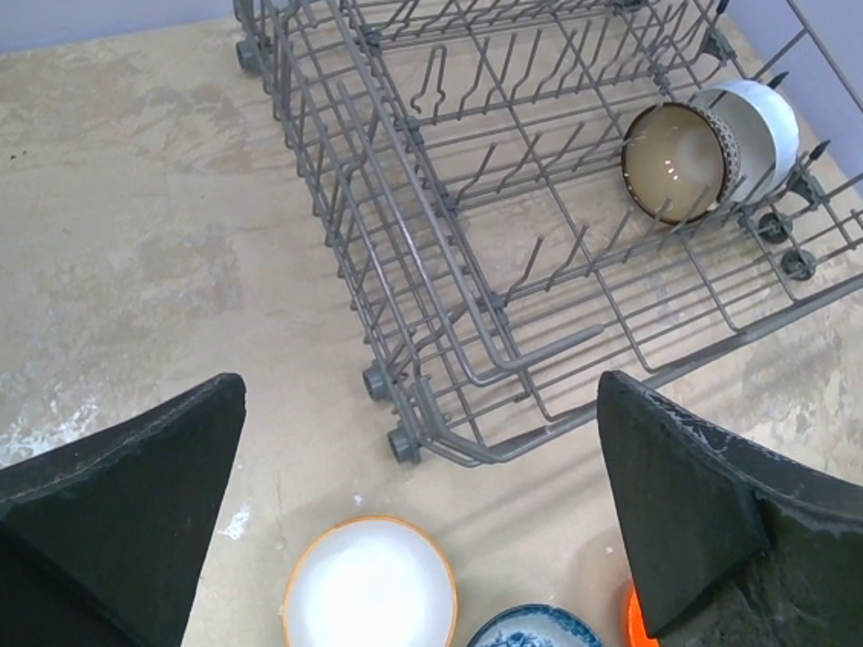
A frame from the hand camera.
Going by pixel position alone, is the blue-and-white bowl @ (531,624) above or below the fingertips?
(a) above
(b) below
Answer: b
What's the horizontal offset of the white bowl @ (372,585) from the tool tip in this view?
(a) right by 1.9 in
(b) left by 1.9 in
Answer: b
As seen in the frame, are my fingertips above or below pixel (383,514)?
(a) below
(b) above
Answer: b
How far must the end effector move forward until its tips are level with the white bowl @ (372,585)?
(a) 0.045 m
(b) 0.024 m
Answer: a
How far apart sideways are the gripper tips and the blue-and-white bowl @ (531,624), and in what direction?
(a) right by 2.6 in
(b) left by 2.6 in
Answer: a
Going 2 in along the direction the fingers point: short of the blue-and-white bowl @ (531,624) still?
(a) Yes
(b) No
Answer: b
